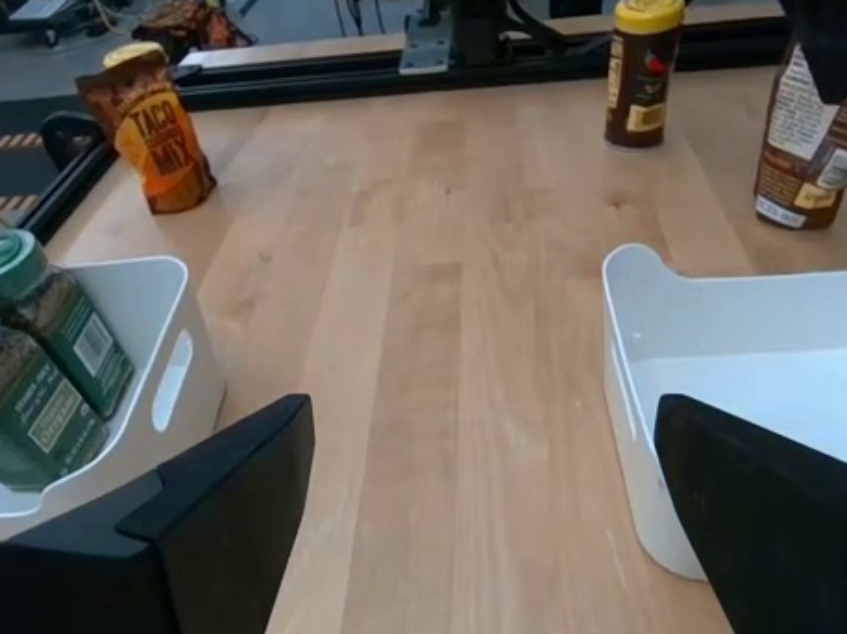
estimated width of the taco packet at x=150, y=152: 62mm
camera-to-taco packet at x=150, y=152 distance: 471mm
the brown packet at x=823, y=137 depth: 351mm
